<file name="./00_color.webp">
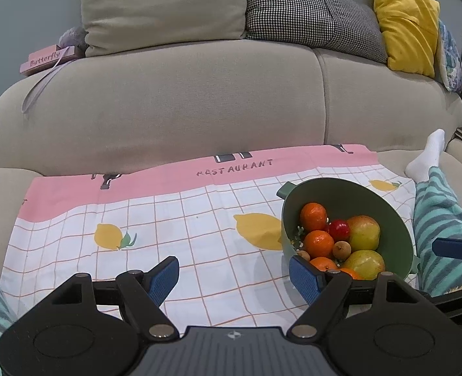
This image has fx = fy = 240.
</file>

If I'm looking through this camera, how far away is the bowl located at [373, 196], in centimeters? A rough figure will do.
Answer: 33
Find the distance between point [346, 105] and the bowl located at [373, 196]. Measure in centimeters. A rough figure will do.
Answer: 38
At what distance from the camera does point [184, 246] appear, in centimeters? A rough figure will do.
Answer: 34
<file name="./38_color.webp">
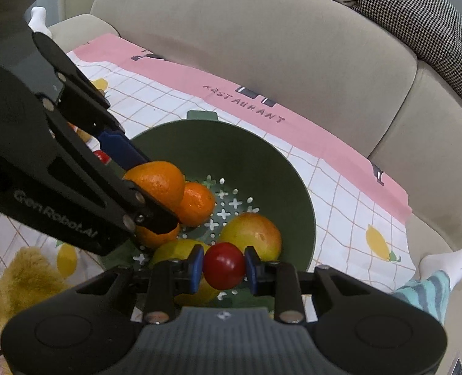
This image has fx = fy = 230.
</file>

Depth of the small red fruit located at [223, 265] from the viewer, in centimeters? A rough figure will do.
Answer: 13
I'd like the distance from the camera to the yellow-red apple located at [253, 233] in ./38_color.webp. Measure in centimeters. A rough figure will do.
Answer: 20
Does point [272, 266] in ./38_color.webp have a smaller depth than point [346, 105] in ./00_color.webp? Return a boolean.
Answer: true
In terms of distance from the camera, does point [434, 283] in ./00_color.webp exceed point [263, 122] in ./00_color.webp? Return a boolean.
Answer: false
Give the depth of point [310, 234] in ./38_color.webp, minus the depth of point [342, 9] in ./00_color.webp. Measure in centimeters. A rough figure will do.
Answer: -33
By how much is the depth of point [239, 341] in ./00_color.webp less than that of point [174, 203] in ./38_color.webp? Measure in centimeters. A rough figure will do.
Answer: 9
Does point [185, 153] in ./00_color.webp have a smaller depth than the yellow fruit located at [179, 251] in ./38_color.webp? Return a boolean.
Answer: false
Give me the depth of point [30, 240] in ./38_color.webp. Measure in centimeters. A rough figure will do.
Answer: 19
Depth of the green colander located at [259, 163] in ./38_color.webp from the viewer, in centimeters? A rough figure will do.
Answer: 25
